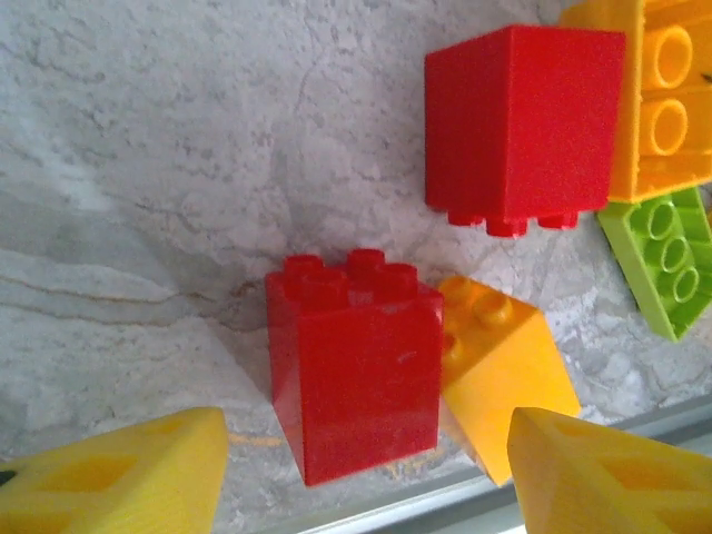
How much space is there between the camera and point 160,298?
0.323 feet

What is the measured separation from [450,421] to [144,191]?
8.9 cm

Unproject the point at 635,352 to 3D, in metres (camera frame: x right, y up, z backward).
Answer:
(0.111, -0.034, -0.175)

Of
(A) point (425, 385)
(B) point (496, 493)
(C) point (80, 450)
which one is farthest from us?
(B) point (496, 493)

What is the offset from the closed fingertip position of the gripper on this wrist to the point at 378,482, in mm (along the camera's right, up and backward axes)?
(4, -33, -44)

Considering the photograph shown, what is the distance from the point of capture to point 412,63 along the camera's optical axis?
4.27 inches

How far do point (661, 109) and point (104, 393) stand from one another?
0.483ft

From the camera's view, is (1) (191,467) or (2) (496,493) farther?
(2) (496,493)

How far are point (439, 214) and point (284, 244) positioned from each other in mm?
45

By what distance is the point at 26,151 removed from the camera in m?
0.082

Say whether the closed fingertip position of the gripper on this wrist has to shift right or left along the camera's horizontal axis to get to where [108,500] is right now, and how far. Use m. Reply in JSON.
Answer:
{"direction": "left", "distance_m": 0.035}

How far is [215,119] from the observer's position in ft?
0.308

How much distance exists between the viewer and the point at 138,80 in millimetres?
87

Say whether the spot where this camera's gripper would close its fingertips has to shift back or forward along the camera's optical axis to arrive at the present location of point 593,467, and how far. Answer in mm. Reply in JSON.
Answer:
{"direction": "back", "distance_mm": 29}

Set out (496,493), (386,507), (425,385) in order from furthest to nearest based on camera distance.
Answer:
(496,493), (386,507), (425,385)

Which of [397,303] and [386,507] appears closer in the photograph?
[397,303]

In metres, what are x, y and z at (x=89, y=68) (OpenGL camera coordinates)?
(-0.052, 0.038, -0.083)

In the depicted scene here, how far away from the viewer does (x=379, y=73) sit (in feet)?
0.347

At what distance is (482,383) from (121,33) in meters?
0.106

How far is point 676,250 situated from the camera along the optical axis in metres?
0.152

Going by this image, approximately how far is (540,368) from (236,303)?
0.251 feet

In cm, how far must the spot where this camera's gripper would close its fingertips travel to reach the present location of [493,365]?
3.3

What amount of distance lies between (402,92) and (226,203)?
0.168ft

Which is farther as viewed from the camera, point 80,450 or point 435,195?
point 435,195

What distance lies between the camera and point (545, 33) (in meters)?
0.085

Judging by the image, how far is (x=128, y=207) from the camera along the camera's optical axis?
92 millimetres

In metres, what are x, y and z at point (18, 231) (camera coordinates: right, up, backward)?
(-0.068, 0.007, -0.085)
